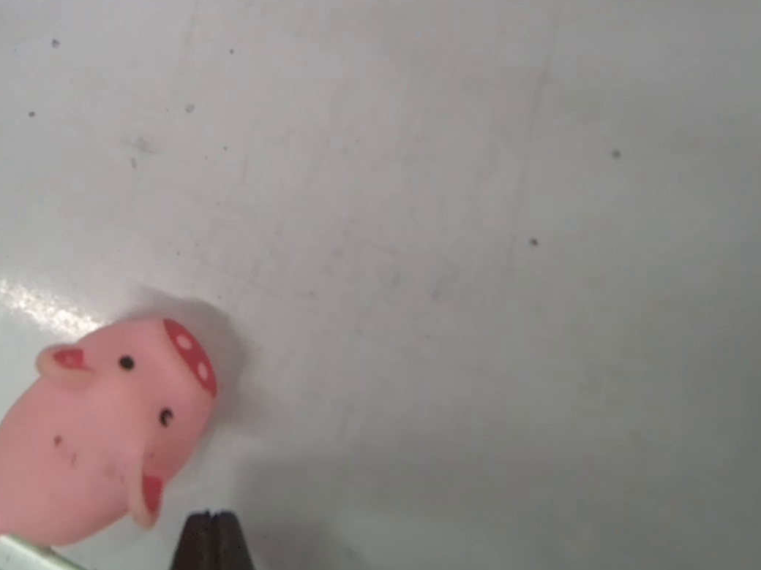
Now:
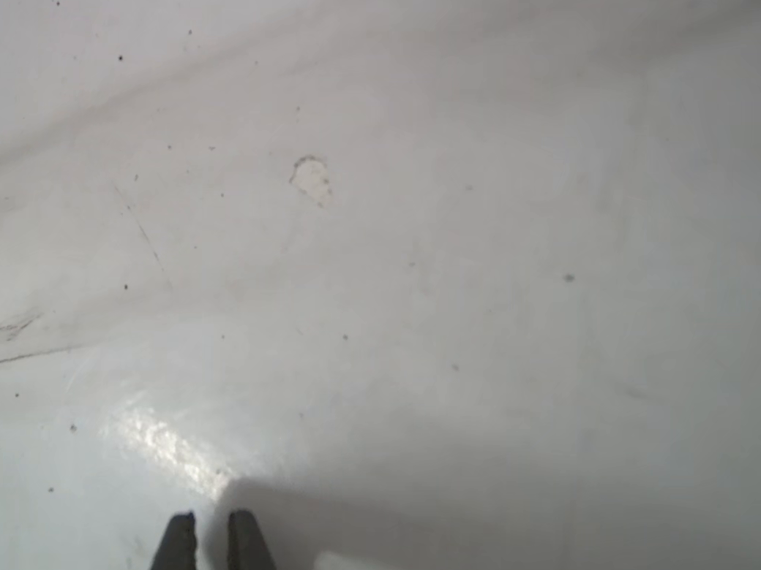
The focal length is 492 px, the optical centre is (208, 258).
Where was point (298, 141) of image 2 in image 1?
out of view
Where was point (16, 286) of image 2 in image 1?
out of view
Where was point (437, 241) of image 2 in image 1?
out of view
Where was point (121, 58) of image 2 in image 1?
out of view
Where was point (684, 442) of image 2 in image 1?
out of view
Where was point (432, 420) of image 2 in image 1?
out of view
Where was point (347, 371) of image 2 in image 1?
out of view
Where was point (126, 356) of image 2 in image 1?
out of view
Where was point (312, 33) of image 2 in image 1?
out of view
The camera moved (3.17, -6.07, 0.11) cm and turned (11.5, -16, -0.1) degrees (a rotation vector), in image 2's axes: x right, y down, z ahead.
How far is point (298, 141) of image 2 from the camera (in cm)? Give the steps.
Same point in image 1: out of view, so can't triangulate
Depth by eye ≈ 10.2 cm
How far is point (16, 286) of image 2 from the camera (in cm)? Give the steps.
Same point in image 1: out of view, so can't triangulate
Depth by eye ≈ 13.6 cm
